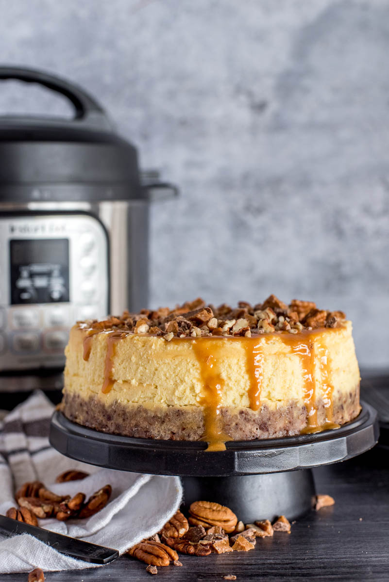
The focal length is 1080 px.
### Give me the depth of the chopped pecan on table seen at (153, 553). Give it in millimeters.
644 mm

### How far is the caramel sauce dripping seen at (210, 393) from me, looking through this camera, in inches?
25.2 in

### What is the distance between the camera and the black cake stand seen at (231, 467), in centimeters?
63.0 cm

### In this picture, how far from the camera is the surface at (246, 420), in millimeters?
643 mm

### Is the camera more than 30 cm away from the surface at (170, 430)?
yes

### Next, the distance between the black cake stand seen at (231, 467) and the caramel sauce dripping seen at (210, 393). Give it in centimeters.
4.5 cm

